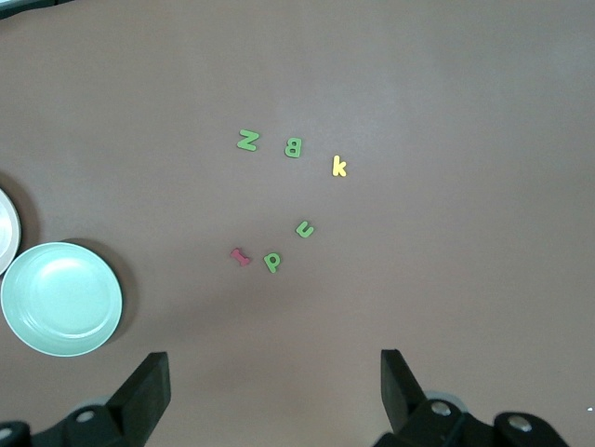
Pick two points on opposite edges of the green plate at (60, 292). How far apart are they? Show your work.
True size ≈ 19.9 cm
Edge pixels: (18, 256), (104, 342)
Size in pixels = √((104 - 18)² + (342 - 256)²) = 122 px
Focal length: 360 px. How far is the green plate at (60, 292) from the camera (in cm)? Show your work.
Depth = focal length × true size / size in pixels = 360 × 19.9 / 122 = 58.7 cm
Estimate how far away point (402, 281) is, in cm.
63.8
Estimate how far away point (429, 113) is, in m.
0.602
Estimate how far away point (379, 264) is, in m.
0.633
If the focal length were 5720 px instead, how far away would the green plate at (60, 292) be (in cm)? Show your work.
Depth = focal length × true size / size in pixels = 5720 × 19.9 / 122 = 933.0 cm
